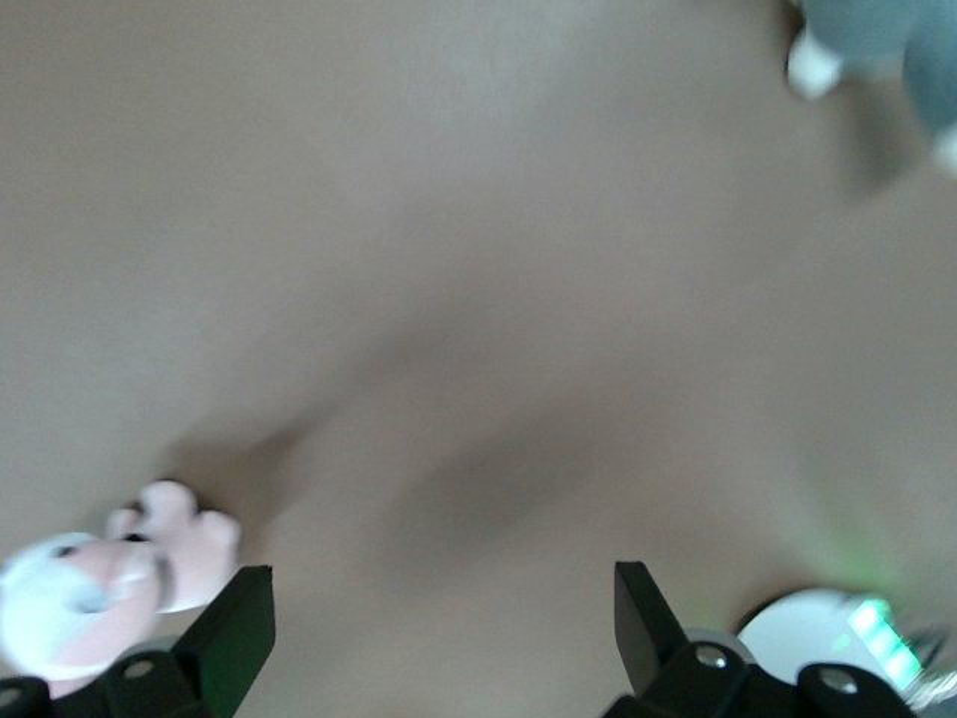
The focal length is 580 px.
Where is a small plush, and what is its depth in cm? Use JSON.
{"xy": [84, 597], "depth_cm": 41.8}
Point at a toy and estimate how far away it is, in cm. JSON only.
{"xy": [853, 38], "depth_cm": 39.2}
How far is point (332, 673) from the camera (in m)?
0.662
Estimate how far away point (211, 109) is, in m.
0.451
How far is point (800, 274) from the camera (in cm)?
51.1
